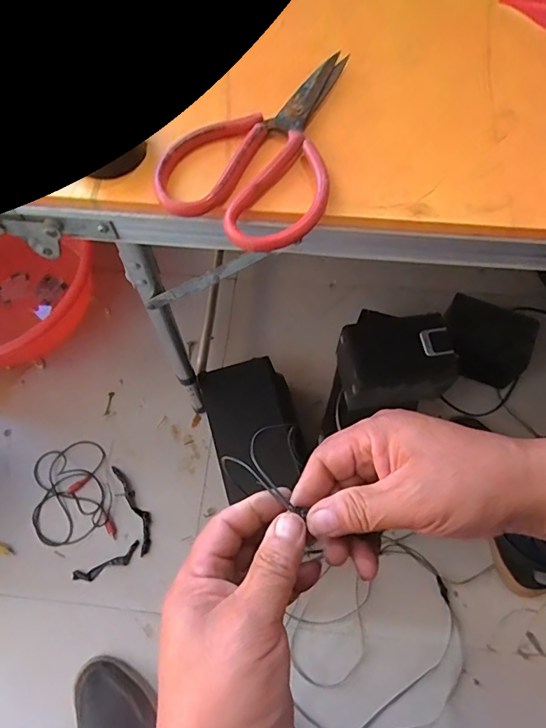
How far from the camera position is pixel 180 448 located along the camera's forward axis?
78.8cm

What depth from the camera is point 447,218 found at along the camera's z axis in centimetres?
29.8

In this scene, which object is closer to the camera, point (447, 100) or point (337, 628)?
point (447, 100)

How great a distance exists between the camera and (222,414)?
692 mm

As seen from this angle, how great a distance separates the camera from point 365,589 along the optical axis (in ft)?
2.236

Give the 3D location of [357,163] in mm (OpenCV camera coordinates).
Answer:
(60, -142, 324)

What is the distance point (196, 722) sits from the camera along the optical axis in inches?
7.84

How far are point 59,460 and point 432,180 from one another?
72.0 centimetres

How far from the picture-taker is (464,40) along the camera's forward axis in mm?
383

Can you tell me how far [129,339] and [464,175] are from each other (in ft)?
2.255

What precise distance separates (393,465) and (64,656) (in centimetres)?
66.2

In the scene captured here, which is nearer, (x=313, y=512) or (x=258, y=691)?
(x=258, y=691)

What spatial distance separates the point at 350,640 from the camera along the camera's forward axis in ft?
2.179

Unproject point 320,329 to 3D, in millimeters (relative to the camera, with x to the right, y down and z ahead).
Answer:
(89, -66, 866)

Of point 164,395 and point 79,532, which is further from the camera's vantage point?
point 164,395

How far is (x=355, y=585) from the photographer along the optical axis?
68.1 centimetres

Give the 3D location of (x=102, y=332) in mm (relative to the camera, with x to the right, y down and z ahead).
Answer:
(-327, -61, 878)

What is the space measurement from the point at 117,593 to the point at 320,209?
2.164ft

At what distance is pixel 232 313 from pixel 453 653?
2.219 feet

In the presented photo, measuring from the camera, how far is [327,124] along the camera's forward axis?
1.095ft

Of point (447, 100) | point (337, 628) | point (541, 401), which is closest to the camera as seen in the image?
point (447, 100)

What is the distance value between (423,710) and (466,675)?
80mm

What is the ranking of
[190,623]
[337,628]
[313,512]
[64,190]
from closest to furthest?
[190,623] < [313,512] < [64,190] < [337,628]
